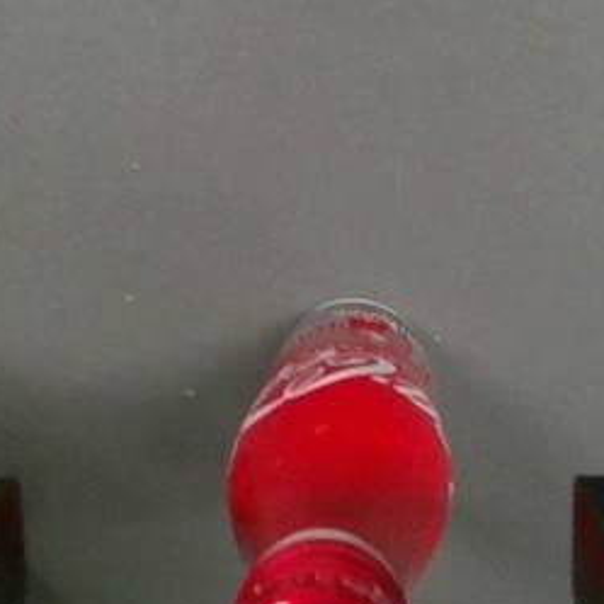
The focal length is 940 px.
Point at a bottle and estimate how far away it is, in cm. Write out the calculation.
Position in the image: (343, 469)
Opposite edges: (234, 527), (445, 527)
Span in pixels = 445 − 234 = 211 px
Real span ≈ 4.4 cm
Depth = focal length × real span ÷ span in pixels = 940 × 4.4 ÷ 211 = 19.6 cm
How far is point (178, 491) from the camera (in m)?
0.326
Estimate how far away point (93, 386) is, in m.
0.325
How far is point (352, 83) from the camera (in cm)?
32.0
